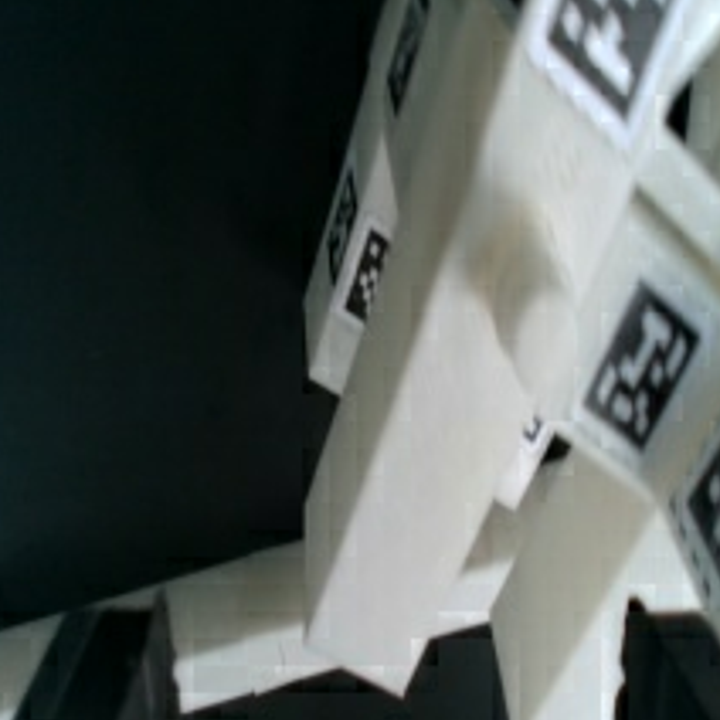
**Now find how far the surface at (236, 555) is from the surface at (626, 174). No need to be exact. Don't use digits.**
Twenty-one centimetres.

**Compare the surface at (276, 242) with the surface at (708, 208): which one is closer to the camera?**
The surface at (708, 208).

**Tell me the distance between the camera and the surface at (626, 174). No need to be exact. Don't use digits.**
Ten centimetres.

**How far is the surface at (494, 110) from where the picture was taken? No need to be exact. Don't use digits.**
Ten centimetres.

